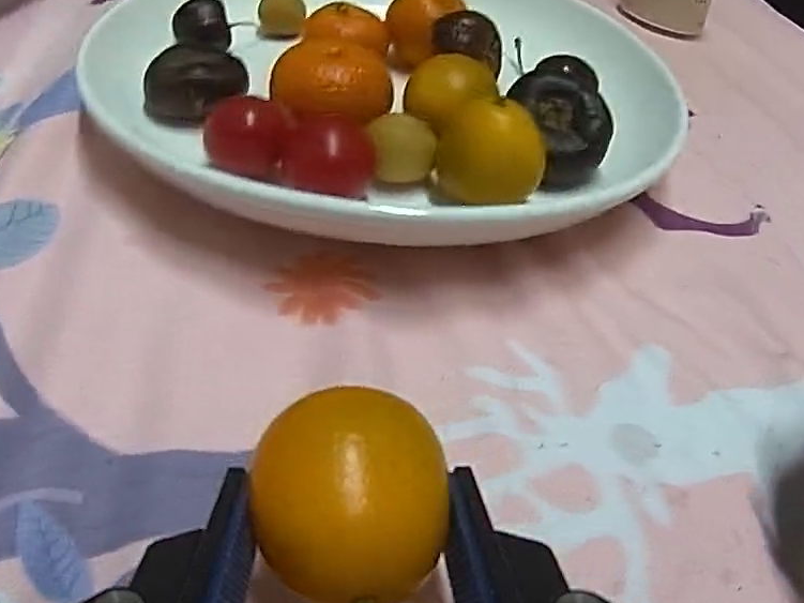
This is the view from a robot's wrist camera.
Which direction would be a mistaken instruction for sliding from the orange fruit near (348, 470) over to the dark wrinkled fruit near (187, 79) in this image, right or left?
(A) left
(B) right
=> B
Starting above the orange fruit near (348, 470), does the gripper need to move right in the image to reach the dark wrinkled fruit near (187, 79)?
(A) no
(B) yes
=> A
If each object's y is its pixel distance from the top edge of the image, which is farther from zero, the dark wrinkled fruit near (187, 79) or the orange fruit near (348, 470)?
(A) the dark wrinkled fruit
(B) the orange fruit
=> B
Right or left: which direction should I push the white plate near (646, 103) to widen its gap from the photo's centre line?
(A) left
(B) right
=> B
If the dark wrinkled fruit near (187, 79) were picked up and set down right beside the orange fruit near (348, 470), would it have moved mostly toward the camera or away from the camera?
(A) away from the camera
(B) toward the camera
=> B
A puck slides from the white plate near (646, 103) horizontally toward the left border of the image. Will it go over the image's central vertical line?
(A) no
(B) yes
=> B
